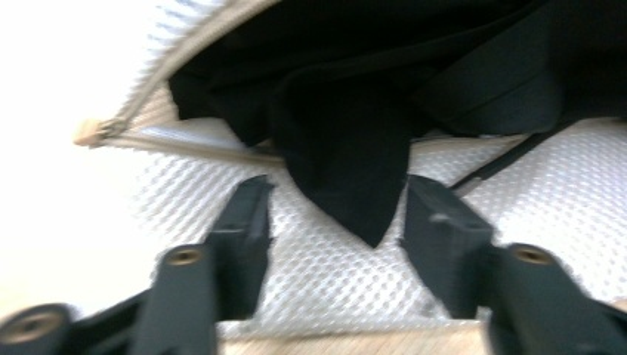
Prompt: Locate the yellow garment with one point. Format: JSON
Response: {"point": null}

Prompt: Find a black garment. Give the pixel, then the depth in cm. Format: JSON
Response: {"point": [348, 141], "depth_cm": 11.4}

